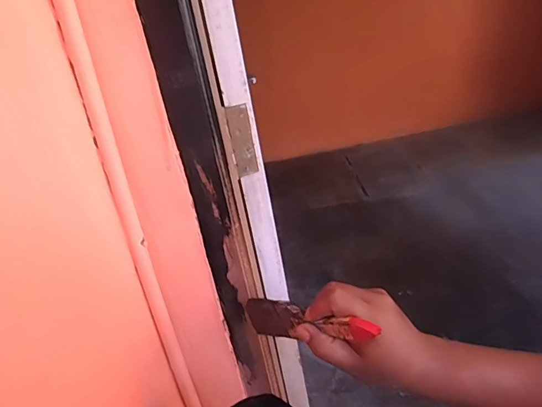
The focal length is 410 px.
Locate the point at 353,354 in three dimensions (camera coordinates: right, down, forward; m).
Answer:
(0.074, 0.136, 0.372)

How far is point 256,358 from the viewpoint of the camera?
0.550m

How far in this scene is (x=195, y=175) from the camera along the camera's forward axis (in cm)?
44.8

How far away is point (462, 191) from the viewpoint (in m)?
2.095

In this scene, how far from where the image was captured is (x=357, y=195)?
2368 mm

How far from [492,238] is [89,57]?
180.7 centimetres

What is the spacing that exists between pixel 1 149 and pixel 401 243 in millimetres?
1715

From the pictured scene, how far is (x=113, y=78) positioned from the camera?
39.6cm

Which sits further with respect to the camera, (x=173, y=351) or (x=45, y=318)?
(x=173, y=351)

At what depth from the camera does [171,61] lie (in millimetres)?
401

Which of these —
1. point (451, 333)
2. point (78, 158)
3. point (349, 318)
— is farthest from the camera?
point (451, 333)

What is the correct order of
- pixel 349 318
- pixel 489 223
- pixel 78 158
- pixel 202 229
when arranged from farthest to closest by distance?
pixel 489 223
pixel 202 229
pixel 78 158
pixel 349 318

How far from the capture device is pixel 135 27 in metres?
0.383

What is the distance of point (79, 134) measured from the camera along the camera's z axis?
0.398 meters

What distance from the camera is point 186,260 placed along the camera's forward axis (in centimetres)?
48.4

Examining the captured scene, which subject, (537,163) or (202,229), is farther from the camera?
(537,163)

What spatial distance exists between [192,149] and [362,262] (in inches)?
59.64

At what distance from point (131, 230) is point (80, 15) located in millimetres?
212

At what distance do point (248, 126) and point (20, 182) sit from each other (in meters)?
0.277

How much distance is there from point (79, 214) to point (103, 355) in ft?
0.464

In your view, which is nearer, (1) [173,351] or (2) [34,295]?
(2) [34,295]

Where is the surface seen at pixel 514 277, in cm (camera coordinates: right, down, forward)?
(94.7, 28.7, 160.7)

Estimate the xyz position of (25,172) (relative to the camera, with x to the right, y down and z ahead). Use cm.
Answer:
(-22.4, -2.8, 37.6)
